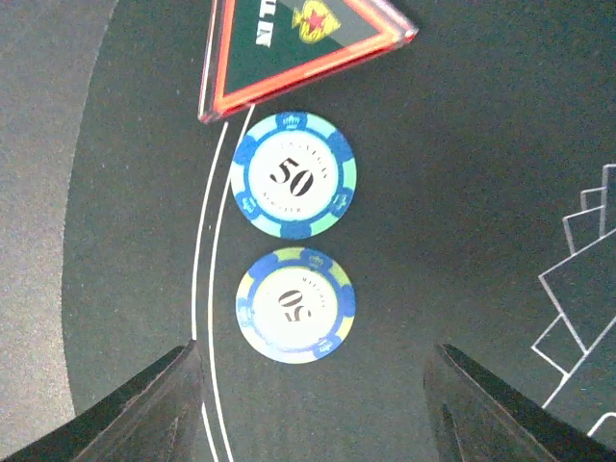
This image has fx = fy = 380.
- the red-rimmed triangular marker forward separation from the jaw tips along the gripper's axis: 5.6cm
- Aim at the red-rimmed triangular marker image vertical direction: up
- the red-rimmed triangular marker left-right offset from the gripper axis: 1.4cm to the left
